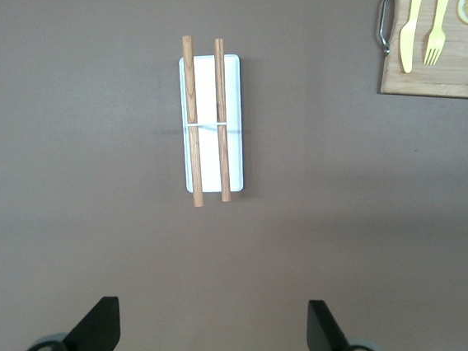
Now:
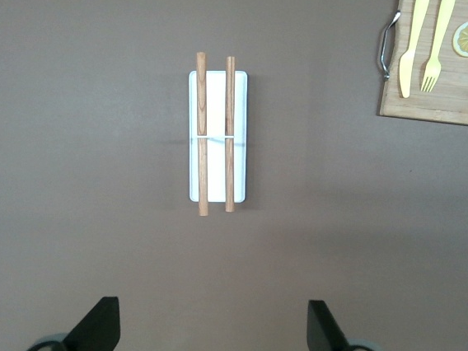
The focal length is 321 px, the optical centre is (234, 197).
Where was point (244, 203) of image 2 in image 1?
[242, 192]
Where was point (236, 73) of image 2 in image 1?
[226, 57]
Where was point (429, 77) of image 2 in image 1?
[433, 49]
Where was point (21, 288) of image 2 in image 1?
[24, 287]
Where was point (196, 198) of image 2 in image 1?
[191, 189]
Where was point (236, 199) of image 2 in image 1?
[232, 188]
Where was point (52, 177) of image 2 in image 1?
[47, 174]
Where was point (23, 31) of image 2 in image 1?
[7, 26]
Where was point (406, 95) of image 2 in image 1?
[408, 69]
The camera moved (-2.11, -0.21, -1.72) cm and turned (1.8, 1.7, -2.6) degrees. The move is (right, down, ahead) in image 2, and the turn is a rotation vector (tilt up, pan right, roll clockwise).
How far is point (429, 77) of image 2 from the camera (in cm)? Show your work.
In image 1: (433, 49)
Lens distortion: small
Corrected for the turn = (433, 49) rotated by (-1.8, -1.7, 2.6) degrees = (424, 72)
Parallax in x = 424 - 429 = -5 px, too small to triangulate
Depth ~ 55.8 cm
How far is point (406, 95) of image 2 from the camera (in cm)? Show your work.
In image 1: (408, 69)
Lens distortion: small
Corrected for the turn = (408, 69) rotated by (-1.8, -1.7, 2.6) degrees = (399, 90)
Parallax in x = 399 - 406 = -7 px, too small to triangulate
Depth ~ 56.3 cm
